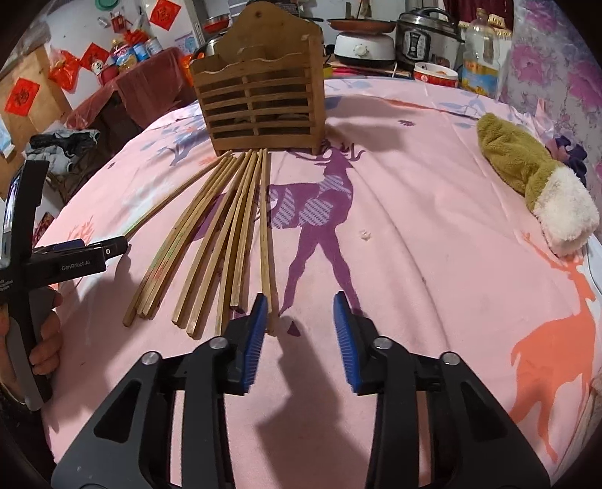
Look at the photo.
1. Depth reading at the slatted wooden utensil holder near (x=260, y=101)?
21.8 centimeters
2. Could you estimate how far the pink deer-print cloth near (x=432, y=263) is from the camera?
14.0 centimeters
3. What's the camera's distance to the spot at (x=149, y=303)?
14.4 centimeters
4. I'd like to know the distance between the slatted wooden utensil holder near (x=260, y=101) and the spot at (x=421, y=128).
21.9 centimeters
5. dist the spot at (x=280, y=74) to the pink deer-print cloth near (x=432, y=263)?
22.1 centimeters
6. Identify the one closer to the camera: the spot at (x=421, y=128) or the spot at (x=212, y=84).
the spot at (x=212, y=84)
7. Judging from the image, how far is the spot at (x=149, y=303) from the spot at (x=389, y=275)?
17.4 centimeters
8. Estimate depth: the spot at (x=280, y=74).
19.1 centimeters
